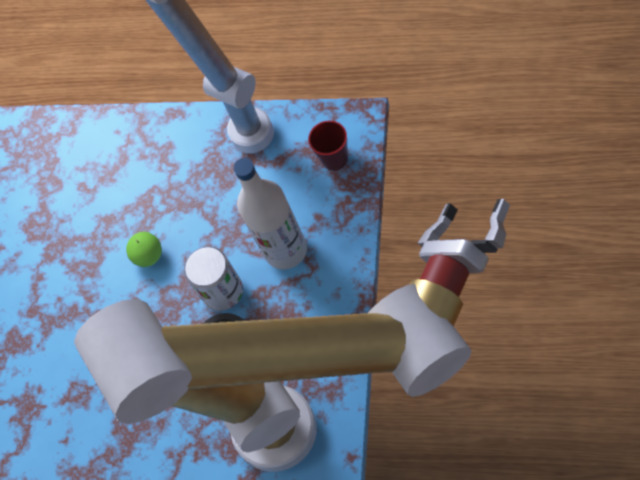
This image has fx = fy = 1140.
i need the depth for the bottle at (x=269, y=218)
Tell me briefly.
Depth: 1.76 meters.
Please report the distance between the lens and the cup at (x=329, y=144). Tell me briefly.
About 2.00 meters from the camera.
For this image, determine the depth of the point at (x=337, y=191). Tell me briefly.
Estimated at 1.97 meters.
In this photo, does the can at (x=213, y=278) lie less than 3.7 meters from the point the shot was taken from?
Yes
If I'm looking through this camera, how far away is the point at (x=422, y=334)? Tell me briefly.
About 1.46 meters from the camera.
Is the separation between the point at (x=149, y=235) and the camera under 3 meters?
Yes
Need to know the nearer one: the point at (x=222, y=61) or the point at (x=436, y=204). Tell me briefly.
The closer one is the point at (x=222, y=61).
